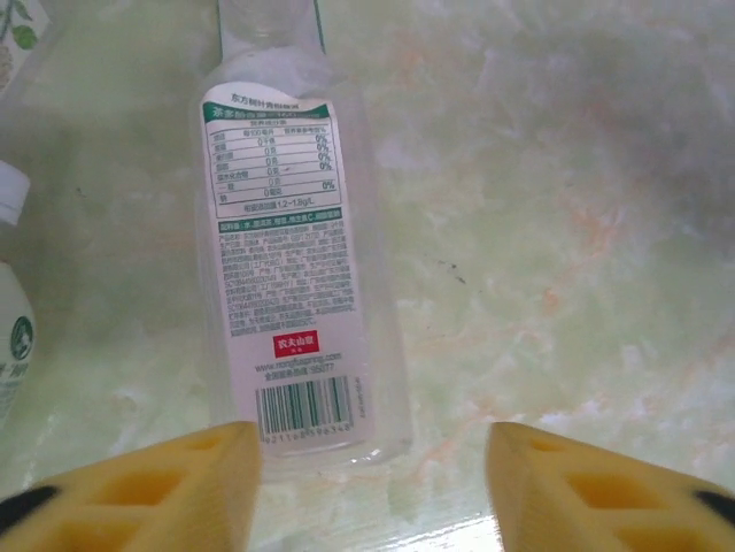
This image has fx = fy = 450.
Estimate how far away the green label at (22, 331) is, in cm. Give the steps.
Physical size ≈ 1.3 cm
Endpoints: (22, 316), (22, 359)
Size in the image = 359 − 316 = 43 px
Distance from the camera = focal length × physical size / size in the image = 450 × 1.3 / 43 = 13.6 cm
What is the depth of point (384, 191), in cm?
21.3
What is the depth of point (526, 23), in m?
0.252
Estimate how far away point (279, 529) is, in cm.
17.9
